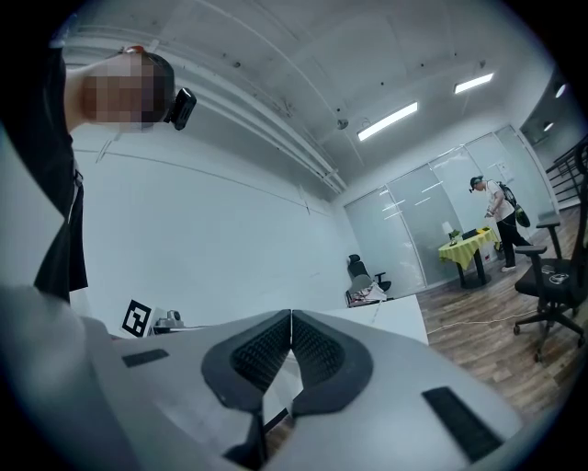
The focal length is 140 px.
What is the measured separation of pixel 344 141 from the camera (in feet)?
8.334

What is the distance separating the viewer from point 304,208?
214.0 centimetres

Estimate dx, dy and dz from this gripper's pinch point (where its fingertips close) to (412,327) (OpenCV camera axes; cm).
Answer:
(50.9, 32.9, 31.6)

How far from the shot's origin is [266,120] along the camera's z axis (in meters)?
1.283

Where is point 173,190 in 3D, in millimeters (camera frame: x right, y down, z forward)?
(-863, -340, 770)

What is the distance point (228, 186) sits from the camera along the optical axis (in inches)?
46.21

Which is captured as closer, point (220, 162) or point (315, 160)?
point (220, 162)

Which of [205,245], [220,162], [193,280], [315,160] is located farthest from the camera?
[315,160]

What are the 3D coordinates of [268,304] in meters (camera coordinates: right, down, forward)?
(-0.206, 0.520, 1.033)

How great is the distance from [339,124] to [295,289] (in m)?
2.182

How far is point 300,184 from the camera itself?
7.928ft

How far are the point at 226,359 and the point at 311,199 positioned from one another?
8.565 feet

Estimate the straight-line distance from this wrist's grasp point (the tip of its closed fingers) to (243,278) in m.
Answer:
0.964

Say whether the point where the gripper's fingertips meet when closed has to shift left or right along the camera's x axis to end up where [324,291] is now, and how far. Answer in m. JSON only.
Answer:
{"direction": "right", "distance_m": 0.392}

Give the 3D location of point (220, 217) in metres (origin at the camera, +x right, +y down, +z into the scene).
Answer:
(-0.585, -0.166, 1.005)

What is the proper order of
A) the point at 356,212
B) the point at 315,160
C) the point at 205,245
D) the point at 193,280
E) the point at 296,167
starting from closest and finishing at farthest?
the point at 193,280
the point at 205,245
the point at 315,160
the point at 296,167
the point at 356,212

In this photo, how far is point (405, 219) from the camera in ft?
7.504

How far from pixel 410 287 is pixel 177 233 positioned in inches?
136.35

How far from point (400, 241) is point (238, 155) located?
3085 mm

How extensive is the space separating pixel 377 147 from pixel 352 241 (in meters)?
2.251

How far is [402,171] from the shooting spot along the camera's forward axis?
89.65 inches

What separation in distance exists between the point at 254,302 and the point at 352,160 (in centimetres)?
349.1

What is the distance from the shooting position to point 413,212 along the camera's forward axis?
2.184 meters

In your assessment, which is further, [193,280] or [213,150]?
[213,150]

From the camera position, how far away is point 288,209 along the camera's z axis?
5.869 ft

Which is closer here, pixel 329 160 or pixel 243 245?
pixel 243 245

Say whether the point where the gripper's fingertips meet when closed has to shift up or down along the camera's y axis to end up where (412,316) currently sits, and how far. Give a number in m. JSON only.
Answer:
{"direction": "down", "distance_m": 0.322}
